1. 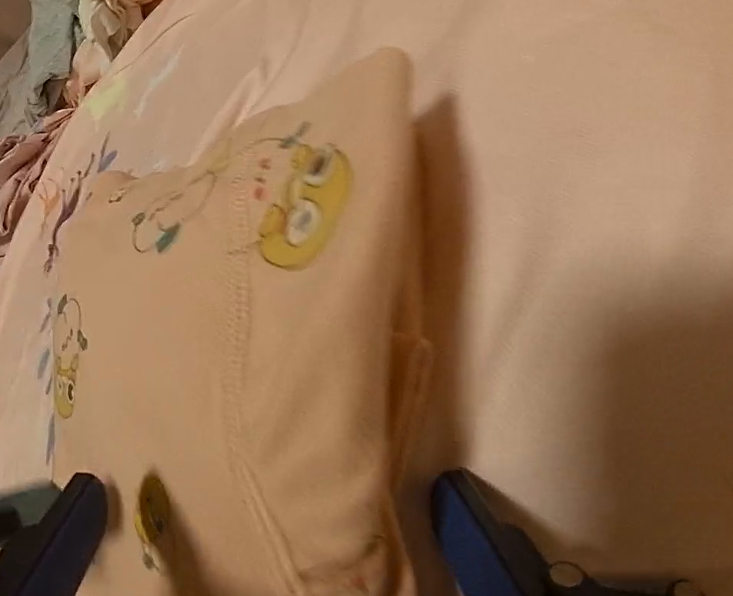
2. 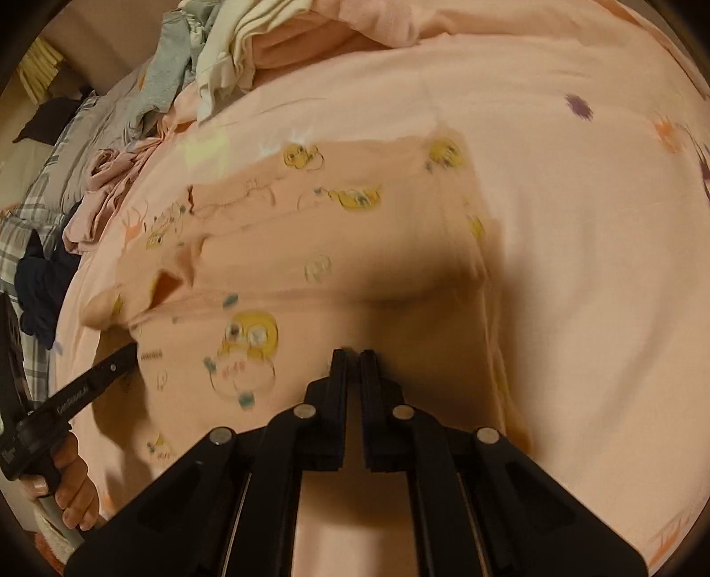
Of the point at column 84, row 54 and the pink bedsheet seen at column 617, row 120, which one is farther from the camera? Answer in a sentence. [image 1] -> The point at column 84, row 54 is deeper.
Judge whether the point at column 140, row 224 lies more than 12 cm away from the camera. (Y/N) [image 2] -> Y
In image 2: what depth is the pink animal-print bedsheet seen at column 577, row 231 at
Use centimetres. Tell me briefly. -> Around 10.6 cm.
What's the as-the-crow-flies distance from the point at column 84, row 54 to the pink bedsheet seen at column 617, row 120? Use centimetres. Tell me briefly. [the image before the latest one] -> ~58.9 cm
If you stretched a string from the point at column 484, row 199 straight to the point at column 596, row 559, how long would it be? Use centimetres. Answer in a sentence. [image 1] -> My estimate is 9.1 cm.
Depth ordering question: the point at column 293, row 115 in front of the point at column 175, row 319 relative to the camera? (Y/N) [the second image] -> N
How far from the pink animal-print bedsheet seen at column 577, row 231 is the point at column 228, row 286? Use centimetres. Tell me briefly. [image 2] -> Close to 19.7 cm.
